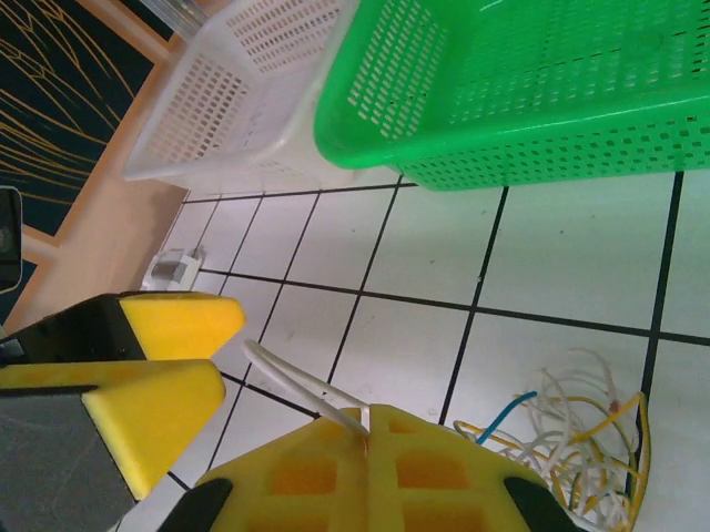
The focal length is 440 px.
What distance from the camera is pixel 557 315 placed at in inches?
9.82

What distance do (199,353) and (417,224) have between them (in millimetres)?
191

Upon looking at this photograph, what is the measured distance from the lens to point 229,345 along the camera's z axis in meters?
0.433

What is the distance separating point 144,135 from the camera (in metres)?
0.560

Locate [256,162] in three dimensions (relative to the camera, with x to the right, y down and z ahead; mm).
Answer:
(-75, -84, 338)

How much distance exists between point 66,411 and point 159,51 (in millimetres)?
728

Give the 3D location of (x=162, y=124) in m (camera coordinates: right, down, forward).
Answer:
(-0.251, -0.191, 0.569)

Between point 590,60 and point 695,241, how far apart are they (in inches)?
6.09

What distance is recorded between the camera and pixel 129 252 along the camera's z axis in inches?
26.63

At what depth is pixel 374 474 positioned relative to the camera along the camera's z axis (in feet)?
0.212

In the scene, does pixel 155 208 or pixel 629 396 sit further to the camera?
pixel 155 208

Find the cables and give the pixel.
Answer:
(577,435)

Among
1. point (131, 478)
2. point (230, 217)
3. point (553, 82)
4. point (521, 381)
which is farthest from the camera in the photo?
point (230, 217)

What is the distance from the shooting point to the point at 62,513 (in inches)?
4.54

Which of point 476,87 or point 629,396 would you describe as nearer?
point 629,396

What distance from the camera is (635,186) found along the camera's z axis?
0.252 meters

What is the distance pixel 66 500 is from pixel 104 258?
2.034 feet

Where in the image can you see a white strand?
[293, 385]

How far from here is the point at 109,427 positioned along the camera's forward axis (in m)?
0.115
